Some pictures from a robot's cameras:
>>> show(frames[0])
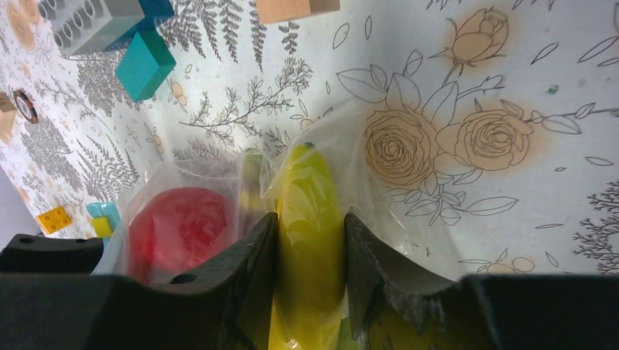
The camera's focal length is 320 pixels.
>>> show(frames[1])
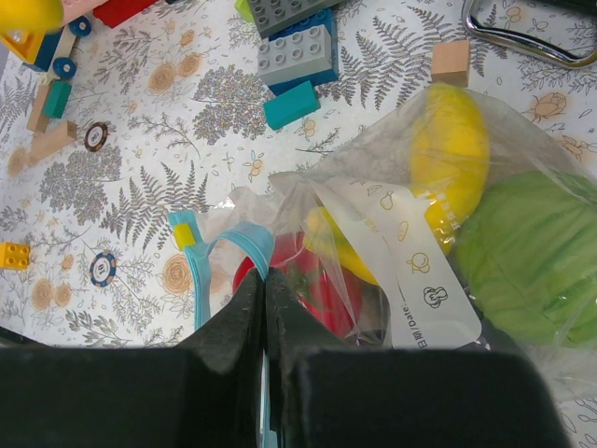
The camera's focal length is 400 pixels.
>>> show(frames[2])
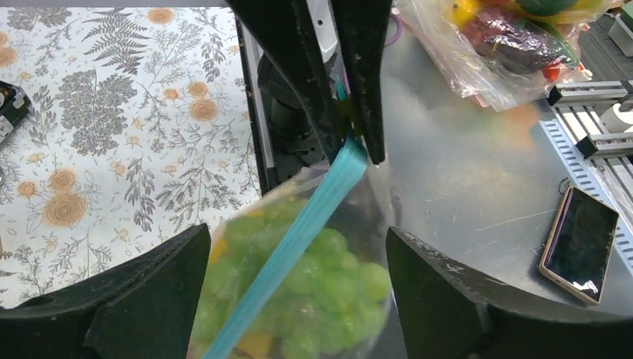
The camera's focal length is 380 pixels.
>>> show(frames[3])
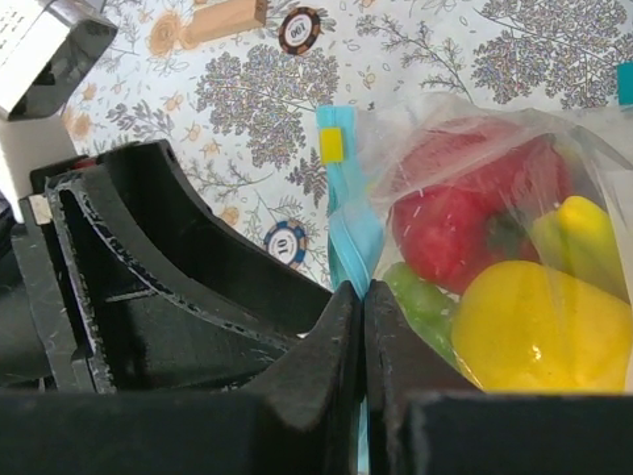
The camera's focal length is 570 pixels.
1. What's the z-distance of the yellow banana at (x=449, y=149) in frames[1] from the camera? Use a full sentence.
The yellow banana at (x=449, y=149) in frames[1] is at a depth of 23.1 cm.
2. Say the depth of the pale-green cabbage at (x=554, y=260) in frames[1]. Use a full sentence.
In camera coordinates, the pale-green cabbage at (x=554, y=260) in frames[1] has a depth of 20.7 cm.
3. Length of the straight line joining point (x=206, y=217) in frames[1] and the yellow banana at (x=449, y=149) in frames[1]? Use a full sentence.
A straight line from point (x=206, y=217) in frames[1] to the yellow banana at (x=449, y=149) in frames[1] would be 22.8 cm long.
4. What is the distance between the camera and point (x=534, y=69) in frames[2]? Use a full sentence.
By my estimate, point (x=534, y=69) in frames[2] is 63.3 cm from the camera.
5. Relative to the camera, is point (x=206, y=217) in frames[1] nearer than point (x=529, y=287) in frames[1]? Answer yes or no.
No
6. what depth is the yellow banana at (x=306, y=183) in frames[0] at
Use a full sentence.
The camera is separated from the yellow banana at (x=306, y=183) in frames[0] by 12.8 cm.
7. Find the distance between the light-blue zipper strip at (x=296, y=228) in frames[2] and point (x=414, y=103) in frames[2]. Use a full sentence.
The Euclidean distance from the light-blue zipper strip at (x=296, y=228) in frames[2] to point (x=414, y=103) in frames[2] measures 53.1 cm.
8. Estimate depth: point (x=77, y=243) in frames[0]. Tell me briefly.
The depth of point (x=77, y=243) in frames[0] is 23.2 cm.
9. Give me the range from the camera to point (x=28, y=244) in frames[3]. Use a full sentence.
In camera coordinates, point (x=28, y=244) in frames[3] has a depth of 17.9 cm.
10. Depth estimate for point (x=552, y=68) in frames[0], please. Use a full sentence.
The estimated depth of point (x=552, y=68) in frames[0] from the camera is 10.6 cm.
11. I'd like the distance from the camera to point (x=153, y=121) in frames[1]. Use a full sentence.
Looking through the camera, point (x=153, y=121) in frames[1] is about 45.7 cm away.
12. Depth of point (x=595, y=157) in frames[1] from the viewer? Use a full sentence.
The estimated depth of point (x=595, y=157) in frames[1] from the camera is 27.9 cm.
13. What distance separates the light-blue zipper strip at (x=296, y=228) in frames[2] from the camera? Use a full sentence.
The z-distance from the camera to the light-blue zipper strip at (x=296, y=228) in frames[2] is 12.9 cm.
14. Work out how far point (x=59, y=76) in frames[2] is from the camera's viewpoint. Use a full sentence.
Measured from the camera, point (x=59, y=76) in frames[2] is 52.2 cm away.
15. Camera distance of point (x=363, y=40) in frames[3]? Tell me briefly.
The depth of point (x=363, y=40) in frames[3] is 41.9 cm.
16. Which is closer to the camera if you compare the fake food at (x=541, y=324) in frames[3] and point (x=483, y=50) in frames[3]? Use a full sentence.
When the fake food at (x=541, y=324) in frames[3] and point (x=483, y=50) in frames[3] are compared by distance to the camera, the closer is the fake food at (x=541, y=324) in frames[3].
